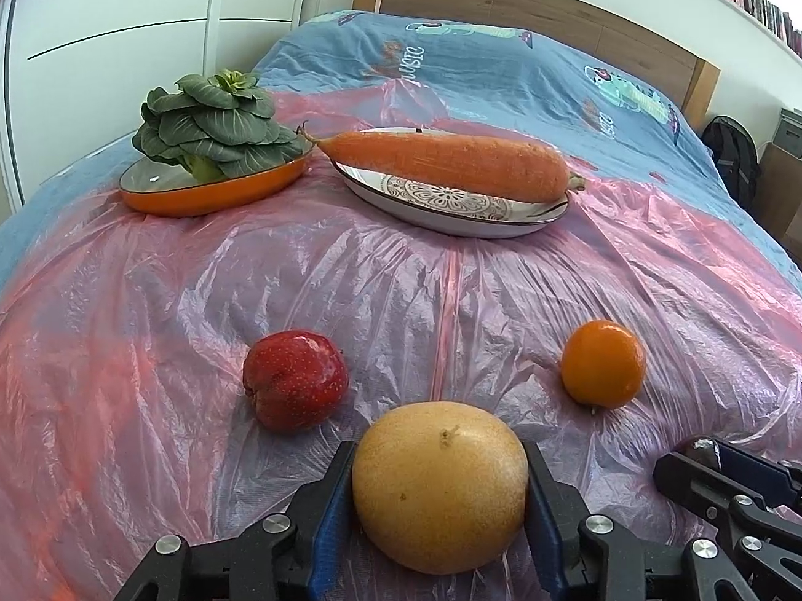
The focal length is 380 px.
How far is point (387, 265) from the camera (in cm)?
18.1
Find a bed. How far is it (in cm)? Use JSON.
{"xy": [495, 69], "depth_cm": 72.2}
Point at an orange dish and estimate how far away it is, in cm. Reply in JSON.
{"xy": [212, 189], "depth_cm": 19.5}
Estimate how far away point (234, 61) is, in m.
0.85
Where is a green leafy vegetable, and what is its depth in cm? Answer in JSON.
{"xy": [212, 121], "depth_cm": 19.4}
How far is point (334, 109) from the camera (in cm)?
33.1
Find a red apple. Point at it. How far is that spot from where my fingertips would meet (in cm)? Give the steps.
Where the fingertips would meet: at (433, 453), depth: about 13.1 cm
Red apple: at (295, 380), depth: about 10.9 cm
Forward = object depth - fingertip depth = 10.9 - 13.1 = -2.2 cm
Right of the fingertips: about -4.2 cm
Down from the fingertips: about -2.7 cm
Total distance = sqrt(forward^2 + right^2 + down^2) = sqrt((-2.2)^2 + (-4.2)^2 + (-2.7)^2) = 5.5 cm
